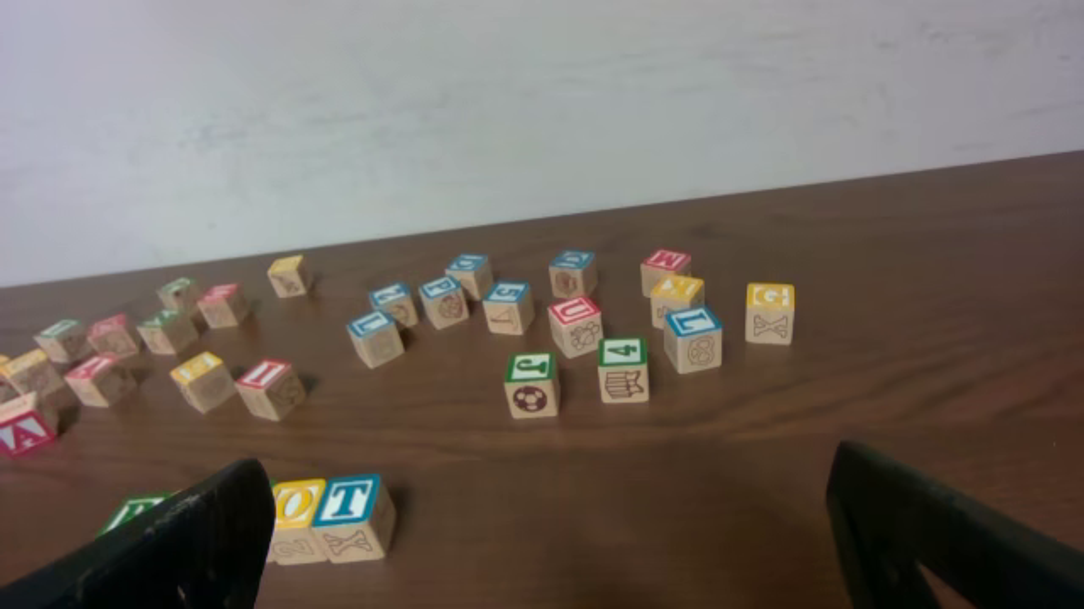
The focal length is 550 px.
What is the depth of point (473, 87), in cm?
54.9
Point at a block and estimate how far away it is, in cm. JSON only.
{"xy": [356, 513], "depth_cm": 26.8}
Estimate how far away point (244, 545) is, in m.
0.084
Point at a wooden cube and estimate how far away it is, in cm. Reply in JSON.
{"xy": [532, 386], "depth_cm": 33.8}
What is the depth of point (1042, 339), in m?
0.338
